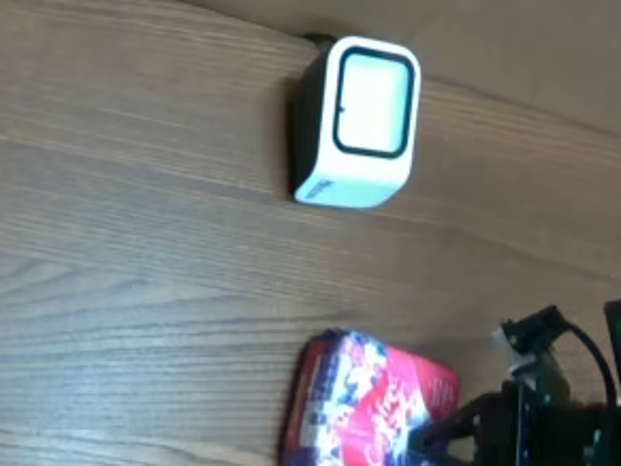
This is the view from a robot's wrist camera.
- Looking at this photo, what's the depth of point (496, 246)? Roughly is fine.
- It's 72 cm away.
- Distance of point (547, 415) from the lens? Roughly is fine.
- 48 cm, roughly.
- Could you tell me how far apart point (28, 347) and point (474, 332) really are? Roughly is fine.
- ~41 cm
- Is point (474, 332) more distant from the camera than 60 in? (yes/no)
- no
